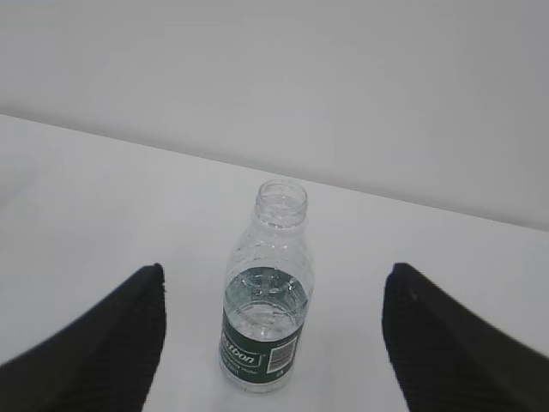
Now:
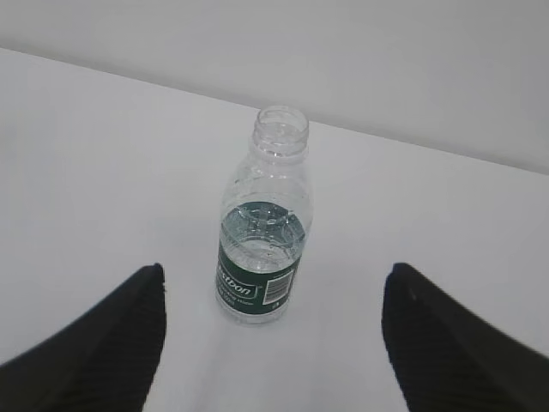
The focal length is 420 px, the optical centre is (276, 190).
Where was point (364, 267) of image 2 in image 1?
[369, 330]
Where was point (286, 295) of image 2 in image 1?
[289, 363]
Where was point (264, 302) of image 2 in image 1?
[268, 371]
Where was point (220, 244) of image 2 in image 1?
[224, 311]
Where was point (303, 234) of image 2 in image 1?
[305, 300]
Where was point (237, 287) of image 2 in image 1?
[241, 355]
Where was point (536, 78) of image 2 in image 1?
[527, 139]
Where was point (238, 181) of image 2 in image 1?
[242, 250]
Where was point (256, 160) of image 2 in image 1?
[258, 231]
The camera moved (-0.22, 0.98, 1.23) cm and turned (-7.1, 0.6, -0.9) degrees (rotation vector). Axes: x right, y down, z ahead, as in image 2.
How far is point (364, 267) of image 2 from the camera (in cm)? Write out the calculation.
In image 1: (369, 330)
Lens distortion: small
With the camera's turn undone = (369, 330) rotated by (7.1, -0.6, 0.9) degrees = (360, 275)
Disparity in y = 275 − 267 = 8 px, too small to triangulate
Estimated depth ≈ 38.7 cm
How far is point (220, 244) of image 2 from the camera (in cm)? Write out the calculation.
In image 1: (224, 311)
Lens distortion: small
With the camera's turn undone = (224, 311) rotated by (7.1, -0.6, 0.9) degrees = (220, 256)
Disparity in y = 256 − 244 = 12 px
Pixels from centre = 256 − 190 = 66 px
Depth = (focal length × move down − pixels from centre × move ahead) / disparity = (420 × 0.98 − 66 × 1.23) / 12 = (411.6 − 81.18) / 12 = 330.42 / 12 = 27.5 cm
